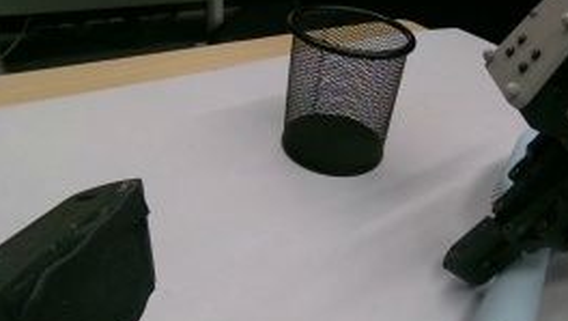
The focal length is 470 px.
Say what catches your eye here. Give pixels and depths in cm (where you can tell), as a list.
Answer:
- mesh cup [347,89]
- pale blue tube [513,311]: 21.7 cm

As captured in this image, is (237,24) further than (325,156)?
Yes

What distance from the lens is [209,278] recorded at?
0.262 metres

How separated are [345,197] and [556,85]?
0.172 m

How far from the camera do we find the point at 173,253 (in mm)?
276

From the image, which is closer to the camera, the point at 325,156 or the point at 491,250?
the point at 491,250

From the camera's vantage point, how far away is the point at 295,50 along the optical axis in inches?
12.62

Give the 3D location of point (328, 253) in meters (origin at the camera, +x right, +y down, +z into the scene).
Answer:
(0.027, 0.057, 0.284)

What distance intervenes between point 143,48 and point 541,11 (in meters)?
1.978

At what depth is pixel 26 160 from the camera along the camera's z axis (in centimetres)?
33.7

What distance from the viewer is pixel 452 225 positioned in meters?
0.314

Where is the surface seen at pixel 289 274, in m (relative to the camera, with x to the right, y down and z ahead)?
(0.004, 0.066, 0.268)

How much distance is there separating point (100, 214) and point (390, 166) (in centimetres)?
30.8

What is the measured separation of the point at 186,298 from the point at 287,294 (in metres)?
0.053

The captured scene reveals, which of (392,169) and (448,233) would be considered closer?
(448,233)

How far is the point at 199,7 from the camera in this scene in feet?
7.726

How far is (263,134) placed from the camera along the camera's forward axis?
389 mm

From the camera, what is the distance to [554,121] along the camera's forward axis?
7.55 inches
